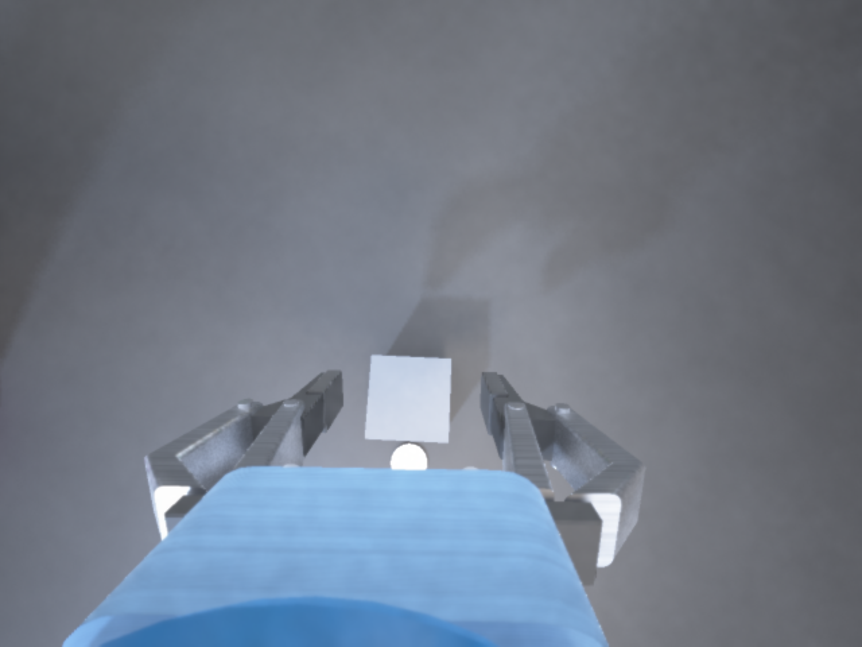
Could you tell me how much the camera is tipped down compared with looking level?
79°
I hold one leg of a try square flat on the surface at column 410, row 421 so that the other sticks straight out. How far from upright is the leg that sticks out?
0°
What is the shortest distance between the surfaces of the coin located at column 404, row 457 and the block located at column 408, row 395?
8 millimetres
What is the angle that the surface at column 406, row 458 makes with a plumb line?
90°
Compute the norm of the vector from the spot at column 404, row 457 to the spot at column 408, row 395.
57 millimetres
